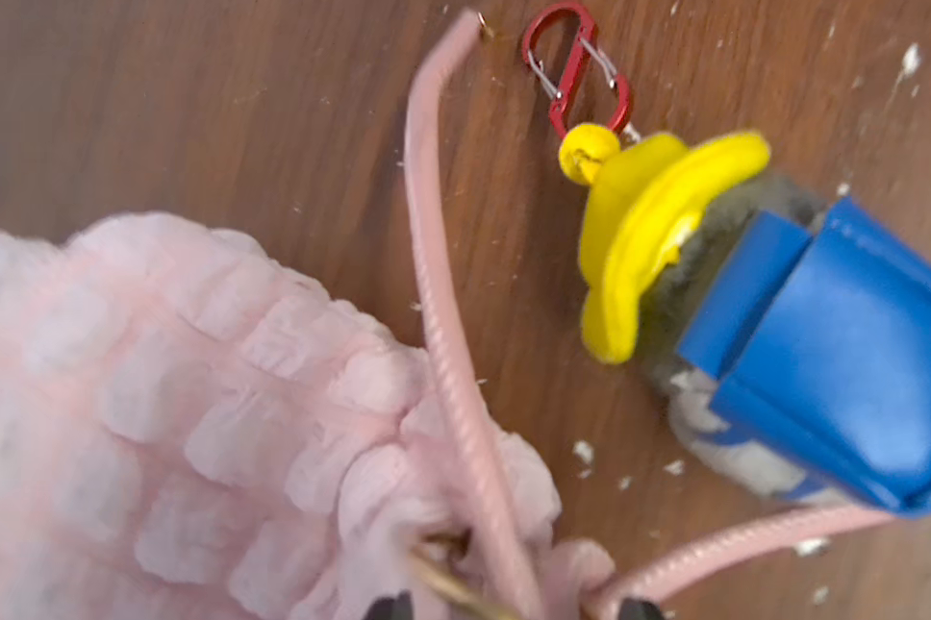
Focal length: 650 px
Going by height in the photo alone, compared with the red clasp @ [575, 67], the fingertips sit lower.
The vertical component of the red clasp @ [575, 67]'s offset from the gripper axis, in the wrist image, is 4.3 cm up.
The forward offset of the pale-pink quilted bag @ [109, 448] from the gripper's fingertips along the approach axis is 3.6 cm.
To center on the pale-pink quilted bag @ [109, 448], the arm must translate left.
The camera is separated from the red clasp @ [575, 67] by 18.0 cm.
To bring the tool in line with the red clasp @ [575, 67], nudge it right.
